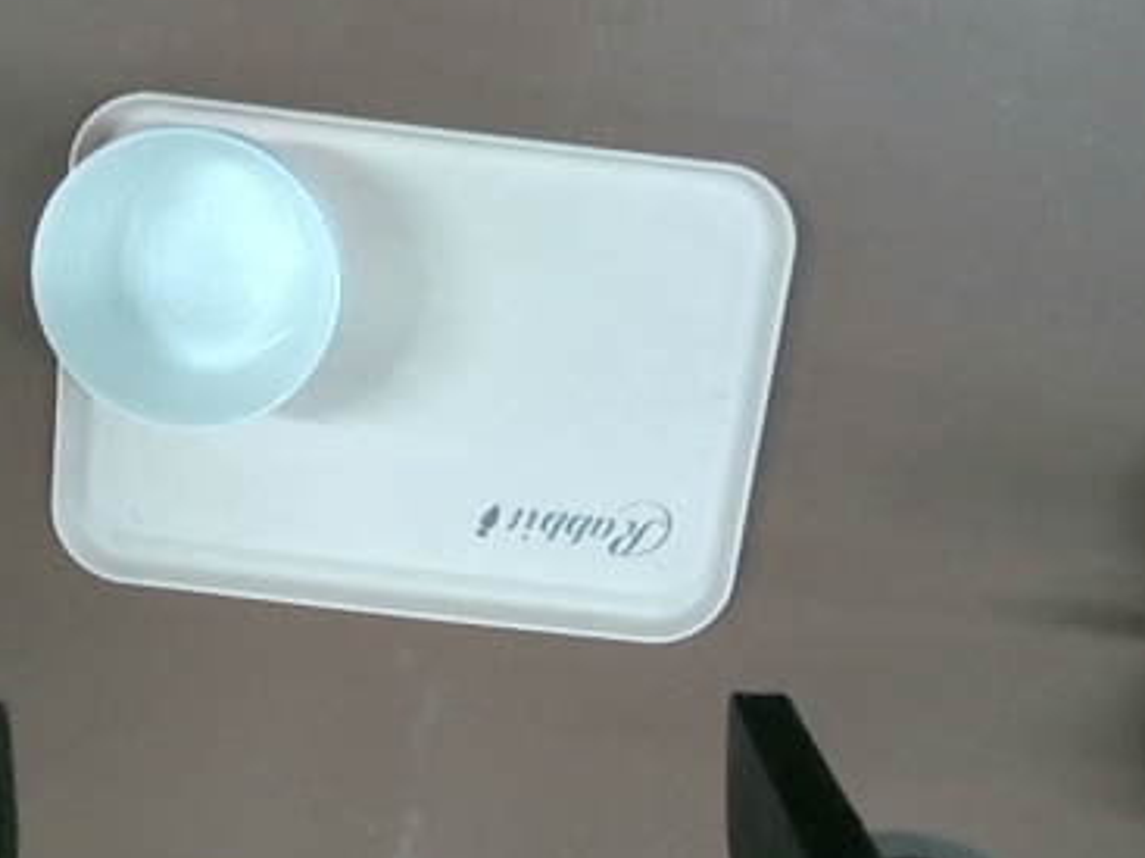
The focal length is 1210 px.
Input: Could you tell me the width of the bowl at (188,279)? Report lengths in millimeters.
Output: 119mm.
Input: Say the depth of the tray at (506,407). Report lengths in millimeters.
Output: 533mm.
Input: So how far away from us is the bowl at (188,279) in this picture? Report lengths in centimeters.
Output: 50.7cm.
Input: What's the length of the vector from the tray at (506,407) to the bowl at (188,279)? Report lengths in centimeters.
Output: 14.8cm.
